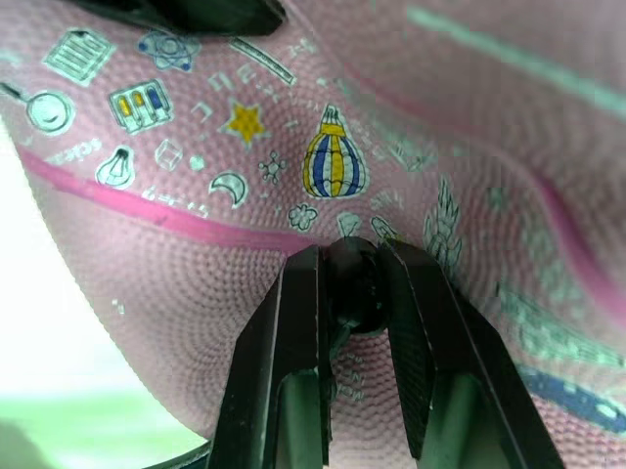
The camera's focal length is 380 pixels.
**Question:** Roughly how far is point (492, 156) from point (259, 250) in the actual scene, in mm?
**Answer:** 51 millimetres

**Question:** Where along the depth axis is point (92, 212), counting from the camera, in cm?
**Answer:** 7.1 centimetres

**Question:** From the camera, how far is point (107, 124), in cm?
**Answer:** 6.9 centimetres

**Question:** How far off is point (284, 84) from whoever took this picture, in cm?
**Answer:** 8.2 centimetres

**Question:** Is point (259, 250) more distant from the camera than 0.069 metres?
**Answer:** yes

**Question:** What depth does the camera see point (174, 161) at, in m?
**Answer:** 0.073 metres

